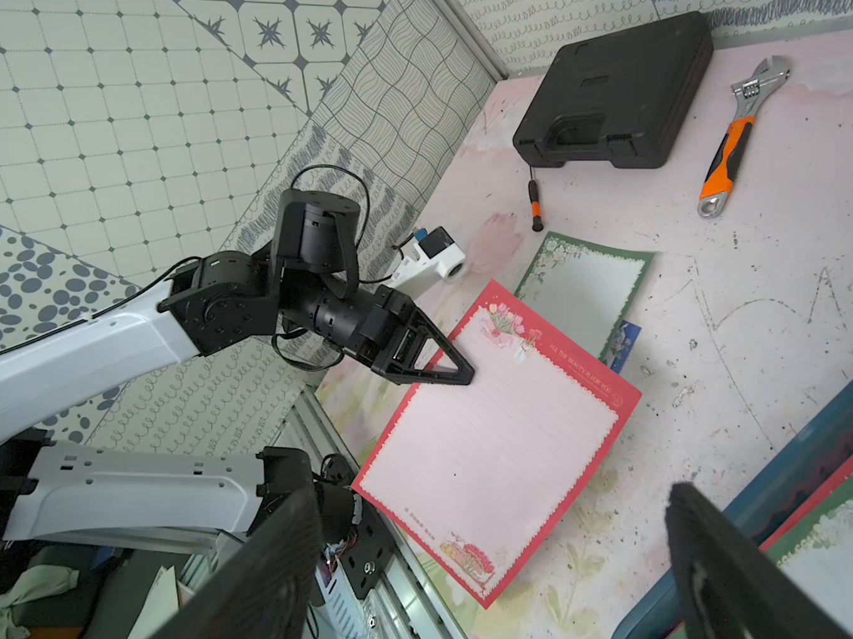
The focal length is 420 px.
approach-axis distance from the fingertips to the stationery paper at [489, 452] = 208 mm.
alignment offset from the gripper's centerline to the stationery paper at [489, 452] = Right 1 mm; down 217 mm.
